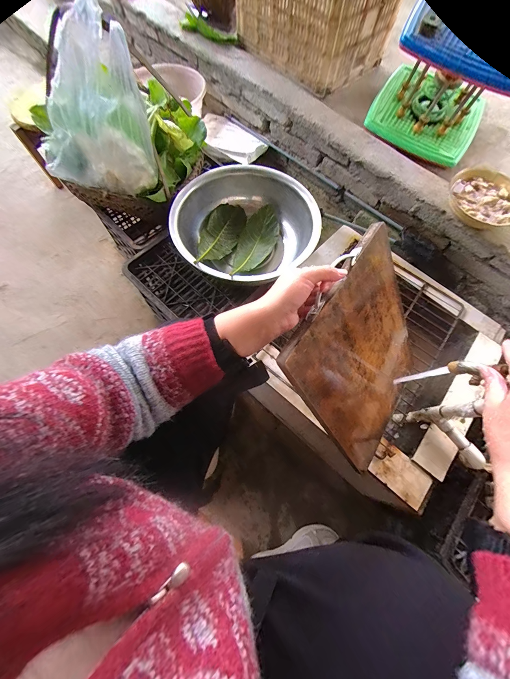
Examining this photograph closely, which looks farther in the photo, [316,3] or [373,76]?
[373,76]

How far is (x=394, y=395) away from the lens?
0.589 meters

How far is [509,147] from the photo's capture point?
0.799 metres

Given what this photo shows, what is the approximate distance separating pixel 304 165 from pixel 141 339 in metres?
0.891

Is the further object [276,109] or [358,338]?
[276,109]

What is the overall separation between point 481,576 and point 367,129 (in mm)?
1010

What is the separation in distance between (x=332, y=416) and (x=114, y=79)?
27.64 inches

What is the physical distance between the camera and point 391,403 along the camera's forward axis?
1.910 ft

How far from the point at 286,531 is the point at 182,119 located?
3.717 ft

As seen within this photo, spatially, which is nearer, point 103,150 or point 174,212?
point 103,150

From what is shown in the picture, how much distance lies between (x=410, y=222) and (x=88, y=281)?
1107 millimetres

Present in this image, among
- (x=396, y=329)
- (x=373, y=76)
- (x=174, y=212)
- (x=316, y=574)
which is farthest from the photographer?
(x=373, y=76)

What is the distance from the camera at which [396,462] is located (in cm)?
59.4

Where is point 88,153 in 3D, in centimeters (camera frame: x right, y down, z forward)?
(-34.8, -39.2, 54.1)

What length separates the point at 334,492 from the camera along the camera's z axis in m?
0.807

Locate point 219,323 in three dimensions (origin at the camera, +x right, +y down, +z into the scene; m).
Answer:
(-0.044, -0.020, 0.327)

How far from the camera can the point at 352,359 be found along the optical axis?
1.406 feet

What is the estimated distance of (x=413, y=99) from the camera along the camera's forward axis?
765 mm

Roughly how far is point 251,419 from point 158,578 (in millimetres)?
665

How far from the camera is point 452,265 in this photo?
0.798 metres

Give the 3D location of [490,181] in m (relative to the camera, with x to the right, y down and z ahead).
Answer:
(0.630, -0.422, 0.670)

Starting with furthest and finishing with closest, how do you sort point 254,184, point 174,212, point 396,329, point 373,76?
point 373,76
point 254,184
point 174,212
point 396,329

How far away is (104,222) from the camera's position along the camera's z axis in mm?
836
